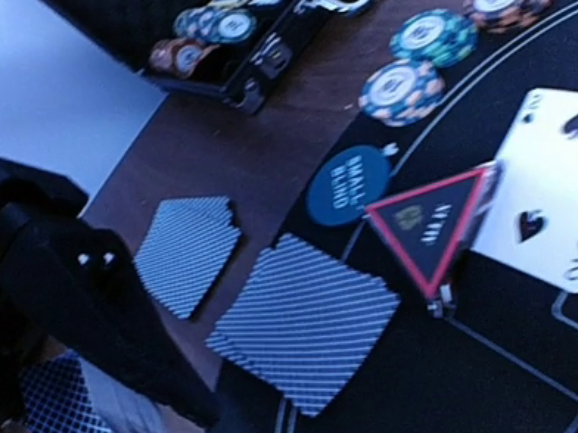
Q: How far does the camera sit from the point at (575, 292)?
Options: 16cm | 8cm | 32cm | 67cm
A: 16cm
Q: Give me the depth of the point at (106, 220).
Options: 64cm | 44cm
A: 44cm
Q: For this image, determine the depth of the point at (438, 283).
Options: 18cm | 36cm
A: 18cm
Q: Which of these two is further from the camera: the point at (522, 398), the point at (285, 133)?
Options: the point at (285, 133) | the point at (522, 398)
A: the point at (285, 133)
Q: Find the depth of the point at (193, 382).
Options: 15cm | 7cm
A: 15cm
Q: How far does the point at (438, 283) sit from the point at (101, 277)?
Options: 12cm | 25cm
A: 12cm
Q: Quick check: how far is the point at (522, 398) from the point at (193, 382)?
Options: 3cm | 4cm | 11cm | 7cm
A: 11cm
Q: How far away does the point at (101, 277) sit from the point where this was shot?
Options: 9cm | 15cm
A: 15cm
